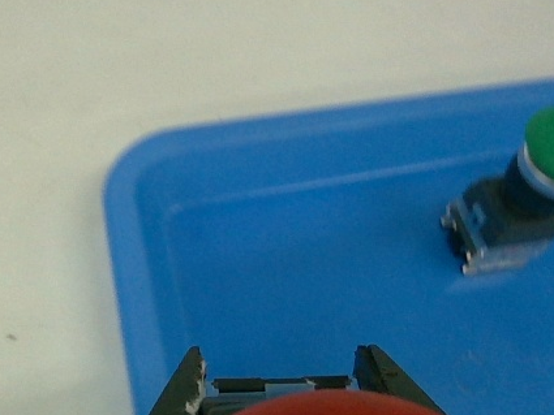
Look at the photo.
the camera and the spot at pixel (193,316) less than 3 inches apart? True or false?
false
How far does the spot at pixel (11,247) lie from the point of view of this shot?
8.8 inches
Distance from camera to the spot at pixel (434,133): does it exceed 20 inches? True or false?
false
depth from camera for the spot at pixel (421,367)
8.6 inches
